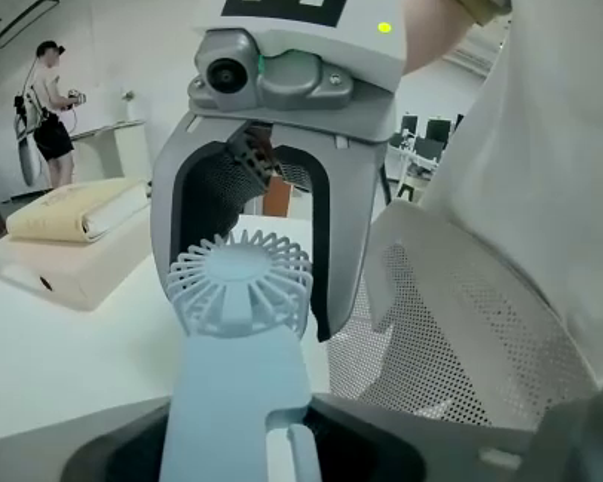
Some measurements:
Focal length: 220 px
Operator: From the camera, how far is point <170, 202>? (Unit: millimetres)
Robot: 109
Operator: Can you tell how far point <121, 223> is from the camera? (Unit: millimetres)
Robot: 256
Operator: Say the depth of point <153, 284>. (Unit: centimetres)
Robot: 24.0
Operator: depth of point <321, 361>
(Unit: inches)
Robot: 7.6
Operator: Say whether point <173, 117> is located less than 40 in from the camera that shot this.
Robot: no
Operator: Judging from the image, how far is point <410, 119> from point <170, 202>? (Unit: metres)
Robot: 4.333
